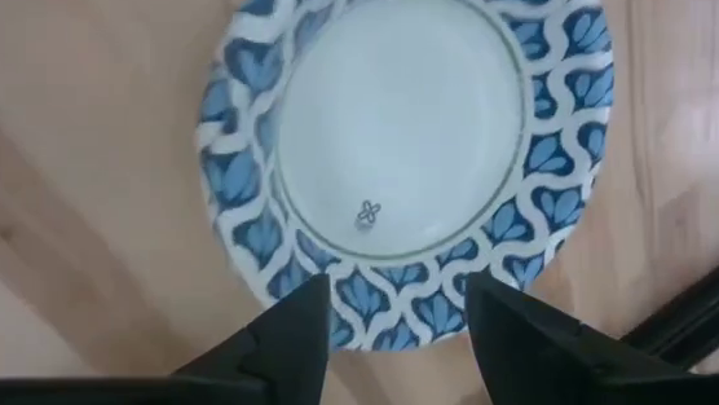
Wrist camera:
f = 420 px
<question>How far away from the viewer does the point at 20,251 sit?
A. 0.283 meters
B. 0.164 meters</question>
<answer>B</answer>
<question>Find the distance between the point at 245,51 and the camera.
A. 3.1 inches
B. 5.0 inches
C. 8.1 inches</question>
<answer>B</answer>
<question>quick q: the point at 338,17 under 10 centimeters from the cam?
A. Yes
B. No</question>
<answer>B</answer>
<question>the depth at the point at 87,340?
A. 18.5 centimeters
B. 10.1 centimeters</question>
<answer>A</answer>
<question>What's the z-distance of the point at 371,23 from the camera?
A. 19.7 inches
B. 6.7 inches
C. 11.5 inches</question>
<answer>B</answer>
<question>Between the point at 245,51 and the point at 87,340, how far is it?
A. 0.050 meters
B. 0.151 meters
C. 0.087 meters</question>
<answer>B</answer>
